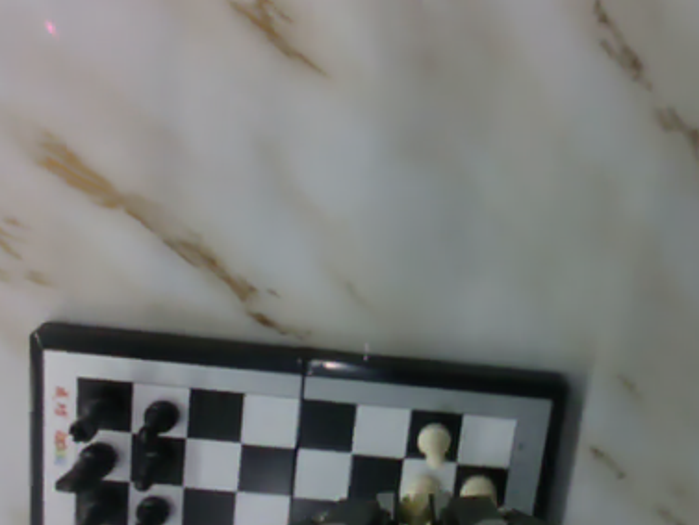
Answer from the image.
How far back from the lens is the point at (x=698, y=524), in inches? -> 14.1 inches
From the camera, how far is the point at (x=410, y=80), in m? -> 0.317 meters
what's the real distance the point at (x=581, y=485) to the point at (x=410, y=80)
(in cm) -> 18.7 centimeters
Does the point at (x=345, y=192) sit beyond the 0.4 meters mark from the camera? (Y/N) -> N
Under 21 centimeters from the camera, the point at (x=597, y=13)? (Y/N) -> N
